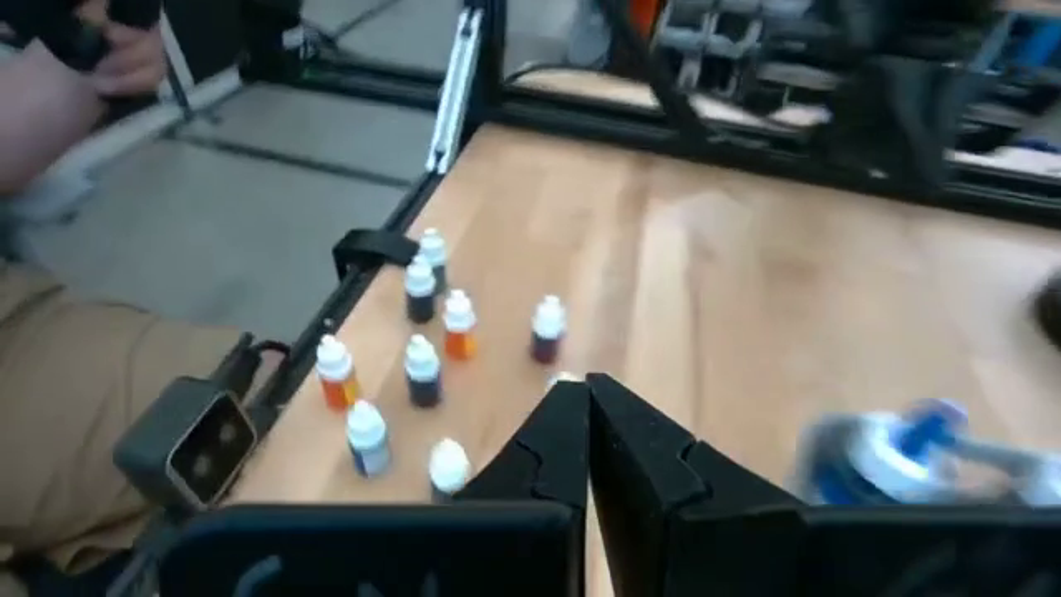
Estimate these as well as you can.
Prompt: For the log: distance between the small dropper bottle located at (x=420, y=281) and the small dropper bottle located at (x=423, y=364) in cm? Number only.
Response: 6.7

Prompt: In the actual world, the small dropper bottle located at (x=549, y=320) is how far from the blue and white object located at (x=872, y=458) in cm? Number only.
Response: 17.1

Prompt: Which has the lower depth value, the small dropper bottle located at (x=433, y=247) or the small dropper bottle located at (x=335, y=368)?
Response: small dropper bottle located at (x=335, y=368)

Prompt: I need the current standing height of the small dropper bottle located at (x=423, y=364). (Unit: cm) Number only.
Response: 4.6

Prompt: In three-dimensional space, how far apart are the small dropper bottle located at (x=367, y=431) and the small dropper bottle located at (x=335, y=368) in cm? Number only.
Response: 4.5

